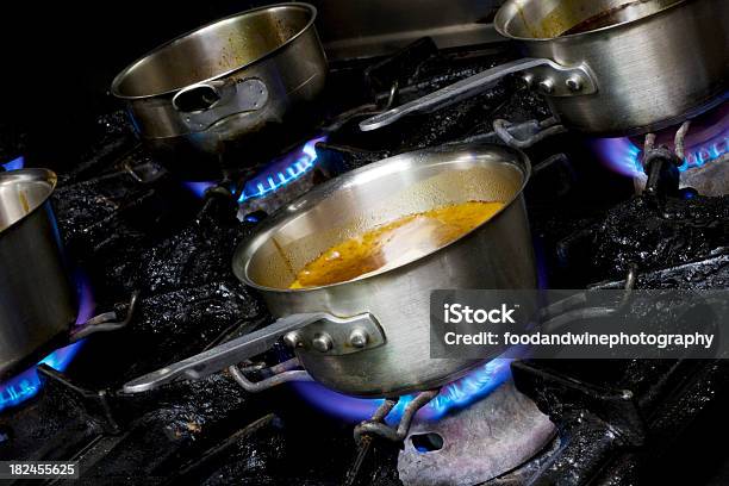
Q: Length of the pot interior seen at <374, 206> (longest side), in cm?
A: 21.2 centimeters
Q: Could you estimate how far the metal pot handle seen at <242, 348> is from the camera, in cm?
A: 96.4 centimeters
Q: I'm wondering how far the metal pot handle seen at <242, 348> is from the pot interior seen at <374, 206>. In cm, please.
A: 21.3 centimeters
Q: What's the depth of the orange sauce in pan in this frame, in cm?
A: 108.4 centimeters
